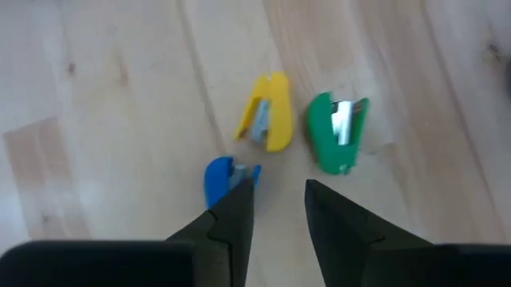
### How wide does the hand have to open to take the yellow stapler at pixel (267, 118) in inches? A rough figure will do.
1in

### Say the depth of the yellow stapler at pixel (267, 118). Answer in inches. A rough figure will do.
5in

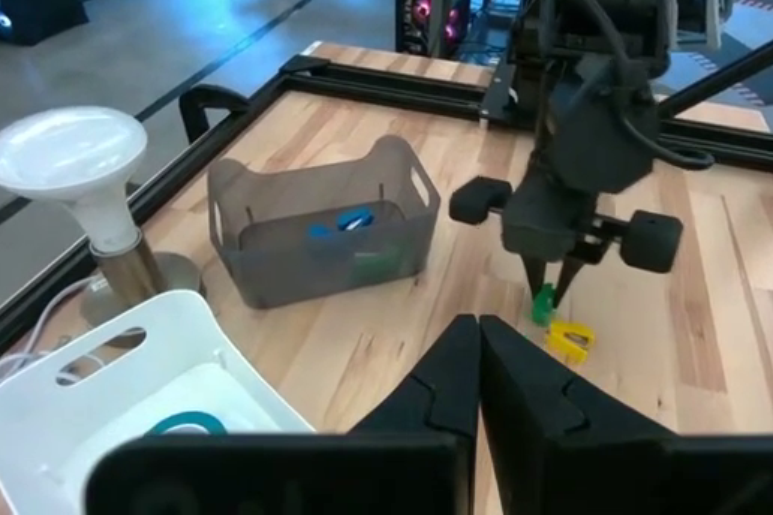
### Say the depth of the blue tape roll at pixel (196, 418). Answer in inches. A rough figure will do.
13in

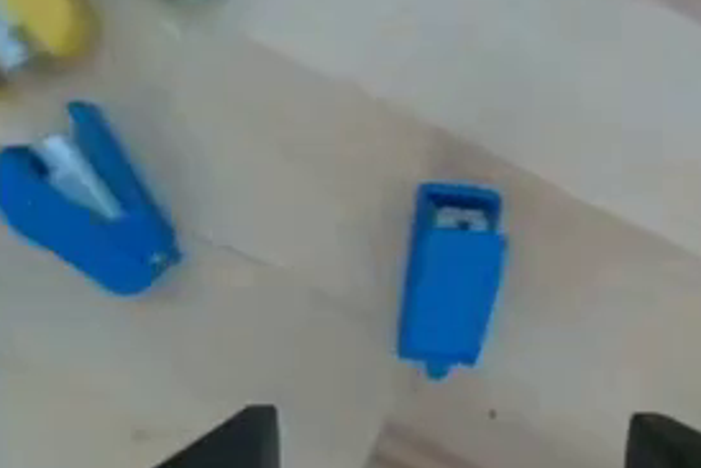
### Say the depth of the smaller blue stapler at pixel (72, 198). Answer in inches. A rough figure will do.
7in

